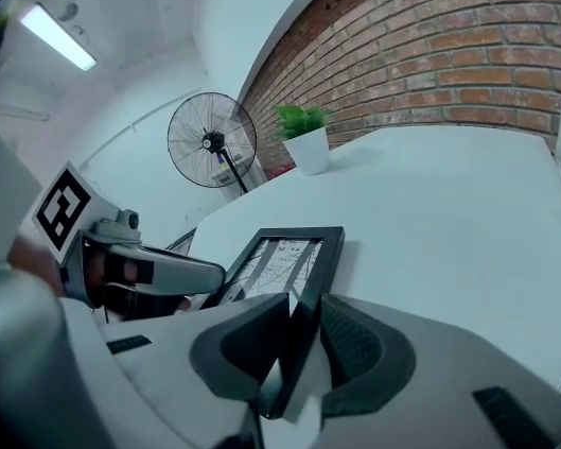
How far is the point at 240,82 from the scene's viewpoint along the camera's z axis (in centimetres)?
120.4

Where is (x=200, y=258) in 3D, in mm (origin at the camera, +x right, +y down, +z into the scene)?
(-140, 59, 272)

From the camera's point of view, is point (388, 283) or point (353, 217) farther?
point (353, 217)

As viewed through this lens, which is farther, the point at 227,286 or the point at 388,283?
the point at 227,286

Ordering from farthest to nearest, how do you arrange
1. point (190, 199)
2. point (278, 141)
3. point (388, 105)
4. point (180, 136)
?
point (190, 199)
point (278, 141)
point (180, 136)
point (388, 105)

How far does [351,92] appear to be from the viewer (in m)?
0.563

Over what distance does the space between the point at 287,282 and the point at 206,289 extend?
0.242ft

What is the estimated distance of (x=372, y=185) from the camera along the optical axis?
221mm

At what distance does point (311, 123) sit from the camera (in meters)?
0.307

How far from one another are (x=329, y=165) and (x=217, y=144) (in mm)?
1178

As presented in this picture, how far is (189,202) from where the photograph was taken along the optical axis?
2694 mm

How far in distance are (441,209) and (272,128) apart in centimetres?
170.6

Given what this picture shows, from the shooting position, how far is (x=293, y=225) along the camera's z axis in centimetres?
23.0

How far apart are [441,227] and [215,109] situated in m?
1.538

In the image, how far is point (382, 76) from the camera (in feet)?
1.306

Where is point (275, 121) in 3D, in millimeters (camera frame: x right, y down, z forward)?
(-72, -961, 1357)

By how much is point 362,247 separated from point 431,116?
2.000ft

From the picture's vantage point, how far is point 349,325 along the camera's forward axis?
7.1cm

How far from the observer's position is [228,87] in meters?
1.544

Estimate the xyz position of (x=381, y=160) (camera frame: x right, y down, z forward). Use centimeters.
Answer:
(20.7, -13.4, 28.0)

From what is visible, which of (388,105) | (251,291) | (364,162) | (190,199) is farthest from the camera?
(190,199)

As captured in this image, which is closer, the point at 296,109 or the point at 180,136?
the point at 296,109

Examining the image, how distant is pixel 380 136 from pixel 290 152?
35.5cm
